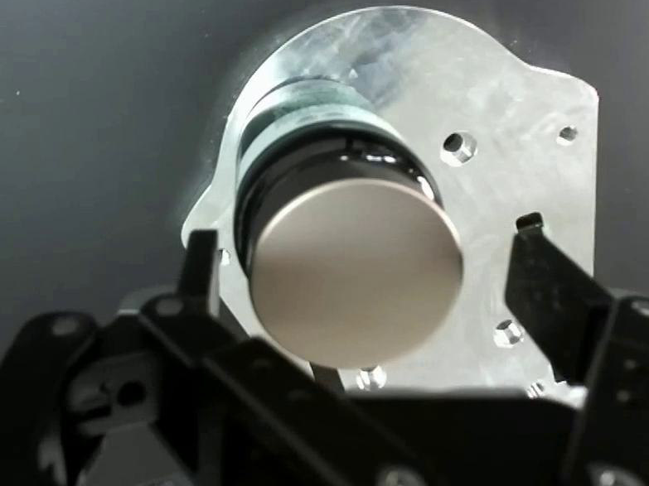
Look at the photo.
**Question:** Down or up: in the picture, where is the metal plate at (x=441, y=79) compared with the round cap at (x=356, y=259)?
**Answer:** up

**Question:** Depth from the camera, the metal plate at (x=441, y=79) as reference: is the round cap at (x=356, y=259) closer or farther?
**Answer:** closer

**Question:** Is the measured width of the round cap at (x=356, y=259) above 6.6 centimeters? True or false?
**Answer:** false

